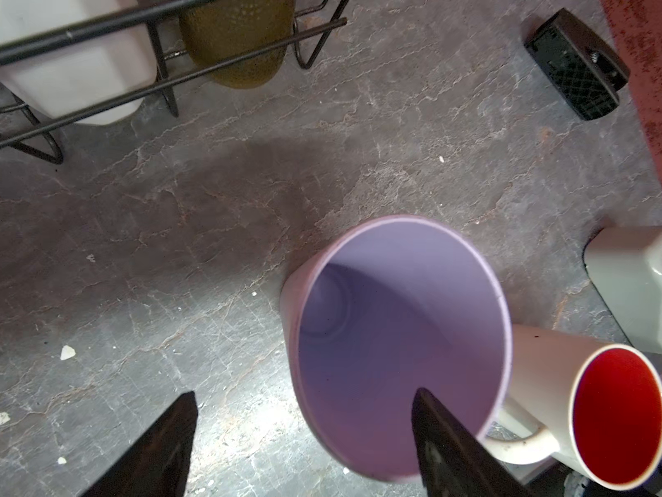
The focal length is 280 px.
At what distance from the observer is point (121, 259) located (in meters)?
0.182

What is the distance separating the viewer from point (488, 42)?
298 mm

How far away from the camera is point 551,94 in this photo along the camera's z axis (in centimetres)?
31.9

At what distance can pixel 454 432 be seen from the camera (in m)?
0.077

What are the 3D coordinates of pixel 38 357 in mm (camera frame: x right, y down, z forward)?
(-190, 66, 163)

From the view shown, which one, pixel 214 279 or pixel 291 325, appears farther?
pixel 214 279

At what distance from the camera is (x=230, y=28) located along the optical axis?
14.2 centimetres

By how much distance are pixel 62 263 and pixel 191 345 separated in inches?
3.94

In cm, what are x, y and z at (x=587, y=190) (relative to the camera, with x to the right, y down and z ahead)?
(27.0, -5.7, 32.5)

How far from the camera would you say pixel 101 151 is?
18.2 centimetres

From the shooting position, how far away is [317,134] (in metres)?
0.234

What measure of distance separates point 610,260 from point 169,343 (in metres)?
0.401

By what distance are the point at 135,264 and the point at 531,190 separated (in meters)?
0.364

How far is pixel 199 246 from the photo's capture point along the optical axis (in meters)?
0.199

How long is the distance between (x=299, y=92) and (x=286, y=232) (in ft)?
0.362

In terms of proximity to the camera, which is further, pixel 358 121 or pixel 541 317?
pixel 541 317

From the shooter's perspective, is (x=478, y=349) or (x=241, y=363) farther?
(x=241, y=363)

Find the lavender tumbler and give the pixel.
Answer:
[383,344]
